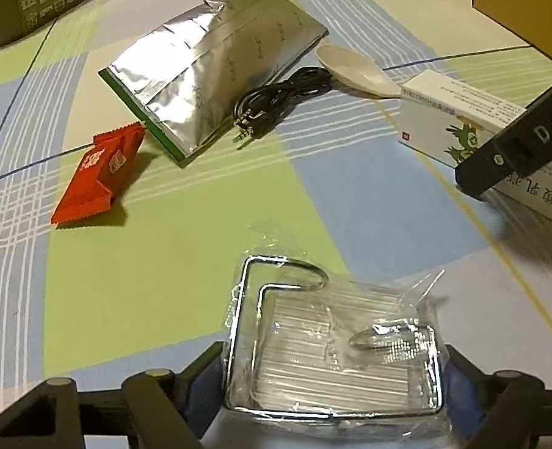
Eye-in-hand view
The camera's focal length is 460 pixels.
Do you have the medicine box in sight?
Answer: yep
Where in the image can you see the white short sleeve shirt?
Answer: not visible
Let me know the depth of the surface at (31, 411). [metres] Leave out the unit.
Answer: 0.081
